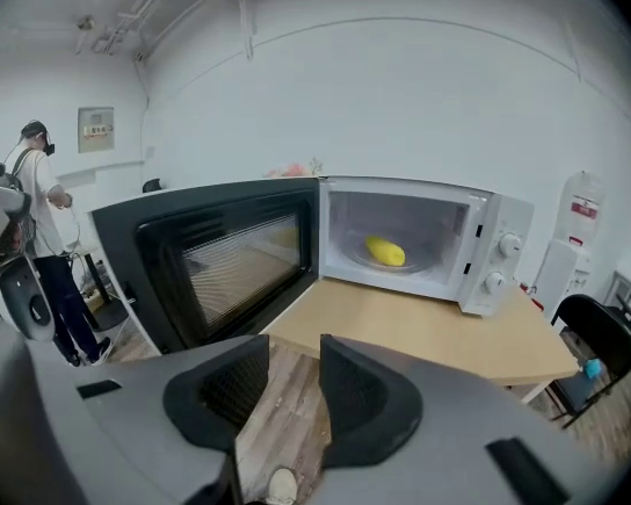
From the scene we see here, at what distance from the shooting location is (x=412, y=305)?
361mm

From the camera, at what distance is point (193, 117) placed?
1.015 meters

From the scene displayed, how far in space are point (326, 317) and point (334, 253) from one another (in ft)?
0.585

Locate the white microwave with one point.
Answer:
(480, 242)

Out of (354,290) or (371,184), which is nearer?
(371,184)

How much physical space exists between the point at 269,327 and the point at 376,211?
1.620 feet

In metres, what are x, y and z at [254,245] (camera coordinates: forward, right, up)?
(0.239, -0.086, 0.010)

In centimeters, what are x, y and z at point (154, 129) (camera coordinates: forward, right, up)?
(123.0, -177.2, 140.0)

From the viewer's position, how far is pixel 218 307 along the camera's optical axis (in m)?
0.203

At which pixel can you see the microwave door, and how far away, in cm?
[212, 264], 18.2 cm

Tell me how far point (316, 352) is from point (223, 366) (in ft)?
0.799

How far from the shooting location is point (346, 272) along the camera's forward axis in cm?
42.1

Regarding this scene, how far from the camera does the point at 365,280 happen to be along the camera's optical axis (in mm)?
408

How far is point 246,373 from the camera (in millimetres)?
81

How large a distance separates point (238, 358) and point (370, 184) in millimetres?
330

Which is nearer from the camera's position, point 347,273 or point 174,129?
point 347,273

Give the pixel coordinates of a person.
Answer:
(40, 207)

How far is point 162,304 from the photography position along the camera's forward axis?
127mm

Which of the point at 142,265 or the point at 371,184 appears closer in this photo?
the point at 142,265

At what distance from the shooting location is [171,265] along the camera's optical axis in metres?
0.133

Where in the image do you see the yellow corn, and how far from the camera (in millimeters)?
(386,254), 396 millimeters
